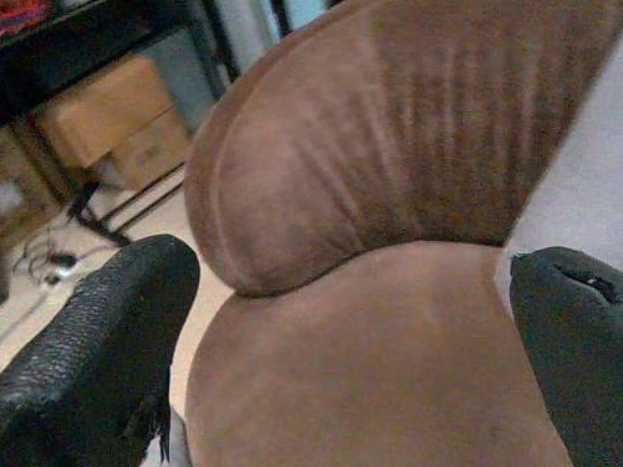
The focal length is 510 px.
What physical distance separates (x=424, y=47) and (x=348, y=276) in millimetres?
327

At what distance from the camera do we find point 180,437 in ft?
2.066

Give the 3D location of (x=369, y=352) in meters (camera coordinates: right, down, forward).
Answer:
(0.068, 0.138, 0.591)

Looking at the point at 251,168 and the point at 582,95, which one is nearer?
the point at 582,95

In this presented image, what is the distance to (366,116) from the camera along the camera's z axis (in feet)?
2.254

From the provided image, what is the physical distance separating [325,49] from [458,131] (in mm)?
211

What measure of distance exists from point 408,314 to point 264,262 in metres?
0.213

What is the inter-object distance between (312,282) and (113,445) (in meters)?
0.684

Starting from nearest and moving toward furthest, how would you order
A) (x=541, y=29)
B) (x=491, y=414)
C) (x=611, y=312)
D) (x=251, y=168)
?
(x=611, y=312)
(x=491, y=414)
(x=541, y=29)
(x=251, y=168)

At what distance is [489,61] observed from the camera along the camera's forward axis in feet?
2.012

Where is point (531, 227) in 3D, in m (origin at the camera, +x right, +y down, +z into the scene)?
(0.218, -0.006, 0.501)

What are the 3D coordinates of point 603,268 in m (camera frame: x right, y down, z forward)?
(0.047, 0.006, 0.082)

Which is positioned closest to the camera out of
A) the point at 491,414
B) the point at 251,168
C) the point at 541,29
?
the point at 491,414

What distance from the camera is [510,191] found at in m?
0.646

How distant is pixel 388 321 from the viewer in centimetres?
62.8

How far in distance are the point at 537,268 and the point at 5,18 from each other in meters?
1.641

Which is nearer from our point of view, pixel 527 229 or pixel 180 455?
pixel 527 229

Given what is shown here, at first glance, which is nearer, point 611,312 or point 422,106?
point 611,312

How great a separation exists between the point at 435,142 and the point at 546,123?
5.36 inches

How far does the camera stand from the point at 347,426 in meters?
0.523

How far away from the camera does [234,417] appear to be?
1.928ft

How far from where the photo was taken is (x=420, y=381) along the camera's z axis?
0.541 meters

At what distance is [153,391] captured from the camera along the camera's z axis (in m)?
0.078
